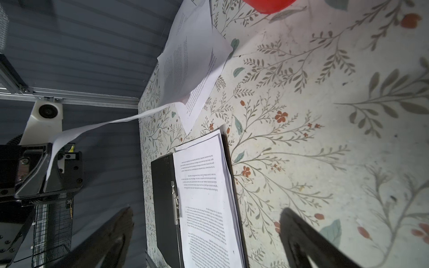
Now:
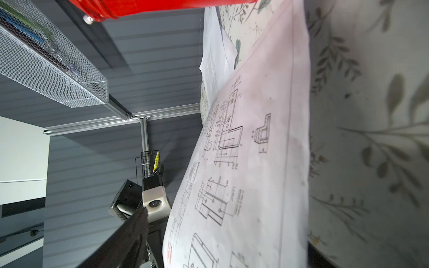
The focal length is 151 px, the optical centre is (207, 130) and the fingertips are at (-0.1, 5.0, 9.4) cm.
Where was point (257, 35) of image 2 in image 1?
[265, 39]
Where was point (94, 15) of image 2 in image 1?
out of view
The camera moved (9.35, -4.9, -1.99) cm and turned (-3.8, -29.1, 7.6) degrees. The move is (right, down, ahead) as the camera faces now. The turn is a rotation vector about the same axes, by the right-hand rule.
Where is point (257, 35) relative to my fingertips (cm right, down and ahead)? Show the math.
In image 1: (265, 39)
Lens distortion: small
Corrected for the turn = (265, 39) rotated by (3.8, 29.1, -7.6) degrees = (372, -37)
Disparity in x = 372 − 257 = 115 px
Pixels from centre = 372 − 207 = 165 px
Depth = (focal length × move right − pixels from centre × move ahead) / disparity = (151 × 9.35 − 165 × (-1.99)) / 115 = (1411.85 − (-328.35)) / 115 = 1740.2 / 115 = 15.1 cm
Right of the camera ≈ 5.1 cm
Down from the camera ≈ -9.0 cm
From the fingertips = (right, down, depth) − fingertips = (5.1, -9.0, 15.1) − (-0.1, 5.0, 9.4) = (5.2, -14.0, 5.7) cm
Would the fingertips close on that exact spot? no
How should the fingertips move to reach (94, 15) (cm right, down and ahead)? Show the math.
In image 1: out of view, so can't triangulate
Depth by eye ≈ 12.2 cm
Right of the camera ≈ -9.1 cm
Down from the camera ≈ -8.8 cm
From the fingertips = (right, down, depth) − fingertips = (-9.1, -8.8, 12.2) − (-0.1, 5.0, 9.4) = (-9.0, -13.8, 2.8) cm
Would the fingertips close on that exact spot? no
